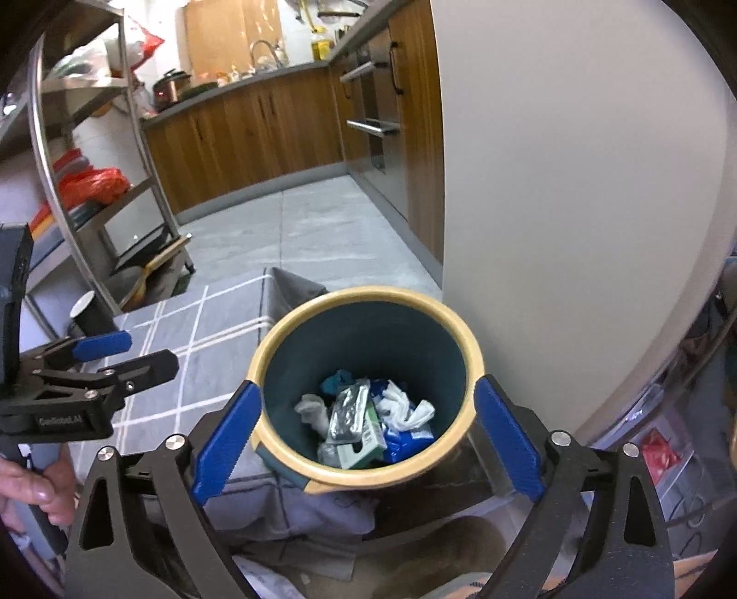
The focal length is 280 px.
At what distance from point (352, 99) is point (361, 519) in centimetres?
137.9

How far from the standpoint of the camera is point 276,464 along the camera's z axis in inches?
8.63

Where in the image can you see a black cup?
(90,310)

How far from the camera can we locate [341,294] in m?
0.383

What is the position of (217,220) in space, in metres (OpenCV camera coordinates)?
(-0.912, -0.506, 1.474)

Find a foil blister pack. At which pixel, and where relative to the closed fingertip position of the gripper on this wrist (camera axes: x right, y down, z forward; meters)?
(348,410), offset (-0.030, 0.113, 0.250)

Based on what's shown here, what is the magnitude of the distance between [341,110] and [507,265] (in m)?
1.484

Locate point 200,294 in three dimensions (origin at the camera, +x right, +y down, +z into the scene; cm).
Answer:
(-33.9, -2.1, 49.7)

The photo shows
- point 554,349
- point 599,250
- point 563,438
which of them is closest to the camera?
point 563,438

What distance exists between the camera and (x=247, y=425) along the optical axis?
0.094 meters

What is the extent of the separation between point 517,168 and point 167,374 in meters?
0.287

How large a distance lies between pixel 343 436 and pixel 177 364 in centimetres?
27.1

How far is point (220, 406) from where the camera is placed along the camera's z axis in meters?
0.302

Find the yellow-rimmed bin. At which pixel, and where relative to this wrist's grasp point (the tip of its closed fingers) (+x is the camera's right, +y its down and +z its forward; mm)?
[364,479], offset (-5, 106, 71)

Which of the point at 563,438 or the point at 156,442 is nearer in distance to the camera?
the point at 563,438

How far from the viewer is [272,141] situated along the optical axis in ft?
4.693

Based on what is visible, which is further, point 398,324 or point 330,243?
point 330,243

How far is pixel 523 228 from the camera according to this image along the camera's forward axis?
0.685ft

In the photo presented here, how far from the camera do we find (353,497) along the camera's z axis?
0.961ft

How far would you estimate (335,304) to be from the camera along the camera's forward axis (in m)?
0.382
